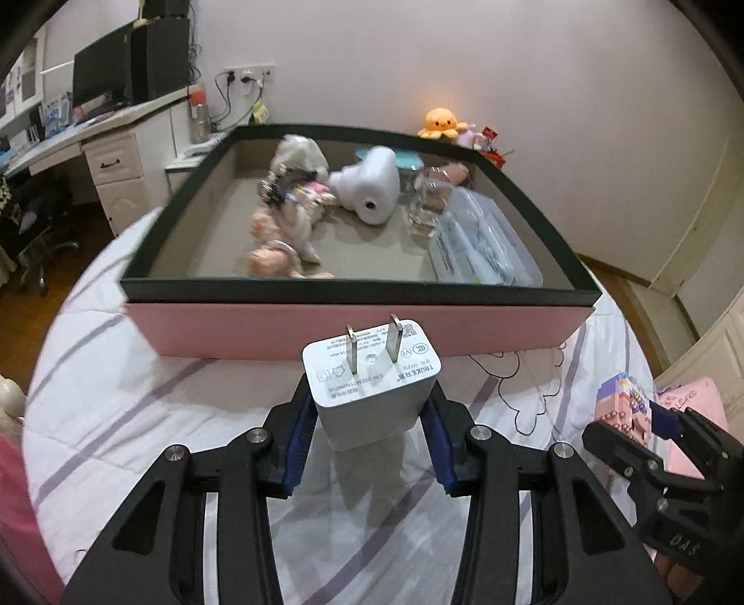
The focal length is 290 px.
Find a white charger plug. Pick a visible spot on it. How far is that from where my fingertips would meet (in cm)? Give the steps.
Where the fingertips would meet: at (363, 380), depth ~ 13.1 cm
White charger plug: at (370, 381), depth ~ 7.8 cm
Ahead = object depth - fingertip depth = 7.8 - 13.1 = -5.3 cm
Right of the fingertips ~ 0.2 cm
Down from the fingertips ~ -1.4 cm
Straight-line distance = sqrt(ahead**2 + right**2 + down**2) = sqrt((-5.3)**2 + 0.2**2 + (-1.4)**2) = 5.5 cm
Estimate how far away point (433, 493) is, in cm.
11.3
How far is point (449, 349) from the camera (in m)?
0.158
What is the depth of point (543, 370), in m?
0.168
